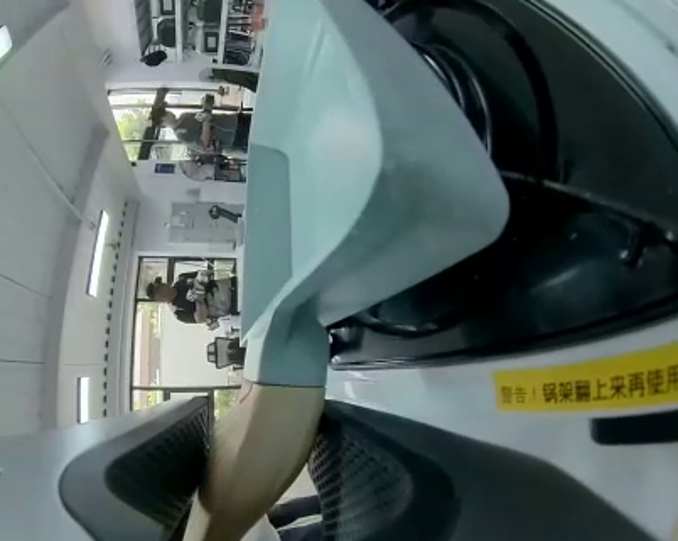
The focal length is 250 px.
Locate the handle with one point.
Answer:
(258, 460)

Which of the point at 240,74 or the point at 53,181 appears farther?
the point at 240,74

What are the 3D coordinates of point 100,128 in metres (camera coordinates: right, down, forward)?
(-3.357, -2.248, 2.477)

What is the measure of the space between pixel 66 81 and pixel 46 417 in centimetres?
389.0

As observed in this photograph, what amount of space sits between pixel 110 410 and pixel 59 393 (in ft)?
6.767

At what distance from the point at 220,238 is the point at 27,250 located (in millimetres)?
3208

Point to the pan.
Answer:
(351, 172)

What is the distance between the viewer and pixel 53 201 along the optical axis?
1653 mm

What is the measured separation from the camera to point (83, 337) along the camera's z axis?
92.63 inches

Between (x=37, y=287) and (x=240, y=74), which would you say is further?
(x=240, y=74)

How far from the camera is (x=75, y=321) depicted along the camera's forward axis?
2.161 m

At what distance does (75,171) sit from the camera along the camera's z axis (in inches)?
80.75

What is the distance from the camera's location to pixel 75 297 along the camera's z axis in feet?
7.175

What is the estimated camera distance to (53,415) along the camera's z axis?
1.310 meters

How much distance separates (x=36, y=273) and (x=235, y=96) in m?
6.908

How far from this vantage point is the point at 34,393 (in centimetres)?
119.8

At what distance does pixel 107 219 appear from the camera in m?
2.513

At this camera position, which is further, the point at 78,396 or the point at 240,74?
the point at 240,74

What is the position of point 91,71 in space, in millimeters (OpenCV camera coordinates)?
(-2829, -2639, 1772)
